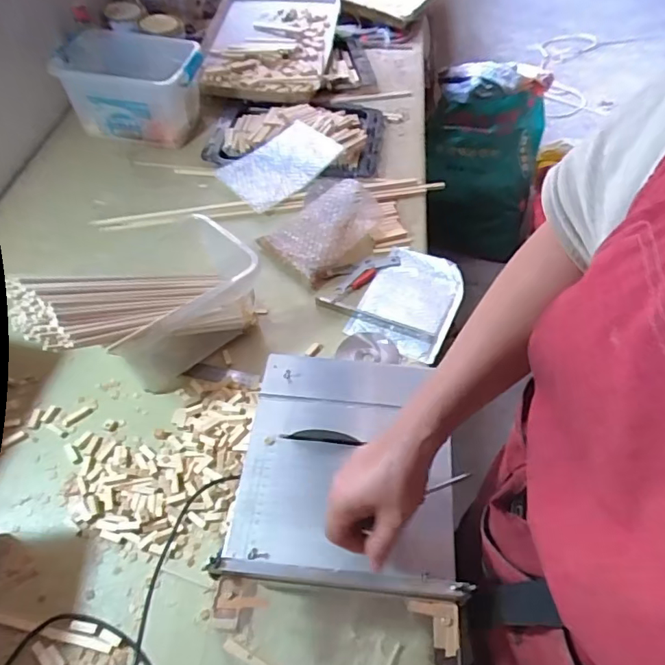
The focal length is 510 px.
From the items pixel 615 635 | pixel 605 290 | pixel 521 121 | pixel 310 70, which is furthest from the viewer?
pixel 521 121

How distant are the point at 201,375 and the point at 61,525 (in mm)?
254

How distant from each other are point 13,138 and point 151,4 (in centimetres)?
45.9

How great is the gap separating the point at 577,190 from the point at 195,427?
53.2cm

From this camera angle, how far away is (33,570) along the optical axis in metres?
0.59

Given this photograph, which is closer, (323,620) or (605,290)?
(605,290)

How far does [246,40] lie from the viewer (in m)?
1.28

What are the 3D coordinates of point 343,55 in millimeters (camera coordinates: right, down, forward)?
(28, -720, 1328)

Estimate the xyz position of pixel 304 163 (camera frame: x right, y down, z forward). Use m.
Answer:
(-0.056, -0.340, 1.029)

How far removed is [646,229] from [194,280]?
2.121ft

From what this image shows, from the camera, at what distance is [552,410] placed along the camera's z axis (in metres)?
0.32

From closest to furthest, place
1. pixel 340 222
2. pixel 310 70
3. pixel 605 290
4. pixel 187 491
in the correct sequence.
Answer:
pixel 605 290, pixel 187 491, pixel 340 222, pixel 310 70

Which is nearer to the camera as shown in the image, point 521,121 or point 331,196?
point 331,196

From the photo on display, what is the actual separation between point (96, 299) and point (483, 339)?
465 mm

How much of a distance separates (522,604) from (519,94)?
5.713 ft

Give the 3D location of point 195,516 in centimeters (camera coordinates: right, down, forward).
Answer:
(-16.8, 22.5, 62.6)

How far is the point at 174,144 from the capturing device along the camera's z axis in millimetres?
1082

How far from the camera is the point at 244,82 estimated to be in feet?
3.86

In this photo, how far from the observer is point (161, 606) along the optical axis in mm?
569

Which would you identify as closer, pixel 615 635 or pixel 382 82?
pixel 615 635

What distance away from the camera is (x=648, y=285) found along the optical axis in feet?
0.79

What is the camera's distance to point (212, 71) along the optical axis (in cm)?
118.6

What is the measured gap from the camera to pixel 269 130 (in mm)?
1103
